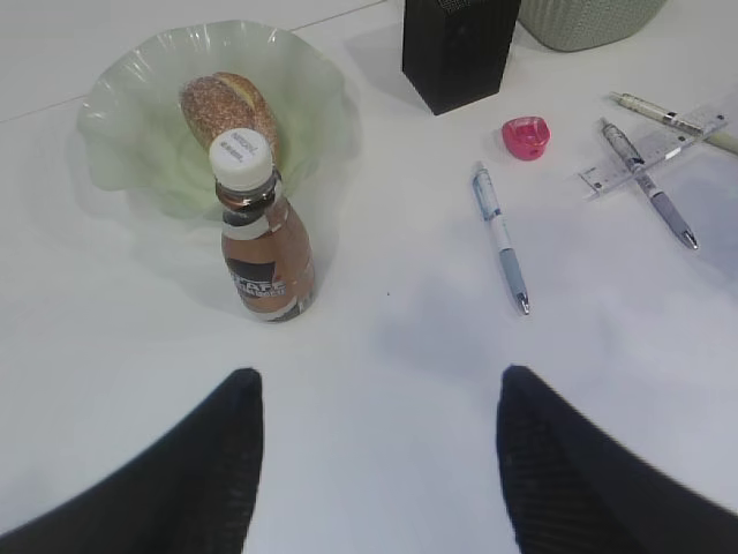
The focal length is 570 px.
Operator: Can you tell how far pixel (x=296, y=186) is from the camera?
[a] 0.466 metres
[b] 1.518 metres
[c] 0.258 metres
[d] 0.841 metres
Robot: [a] 0.466 metres
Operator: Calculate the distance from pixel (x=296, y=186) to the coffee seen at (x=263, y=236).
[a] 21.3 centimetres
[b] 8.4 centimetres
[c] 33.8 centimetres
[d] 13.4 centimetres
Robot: [d] 13.4 centimetres
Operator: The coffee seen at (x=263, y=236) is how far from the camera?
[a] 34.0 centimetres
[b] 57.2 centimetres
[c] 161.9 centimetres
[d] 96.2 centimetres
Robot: [a] 34.0 centimetres
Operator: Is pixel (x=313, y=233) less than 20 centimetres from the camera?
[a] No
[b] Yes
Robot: [a] No
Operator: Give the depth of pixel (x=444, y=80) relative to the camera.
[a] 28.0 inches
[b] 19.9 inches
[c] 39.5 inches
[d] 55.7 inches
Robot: [b] 19.9 inches
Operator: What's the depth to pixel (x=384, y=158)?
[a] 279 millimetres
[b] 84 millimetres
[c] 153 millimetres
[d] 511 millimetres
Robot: [d] 511 millimetres
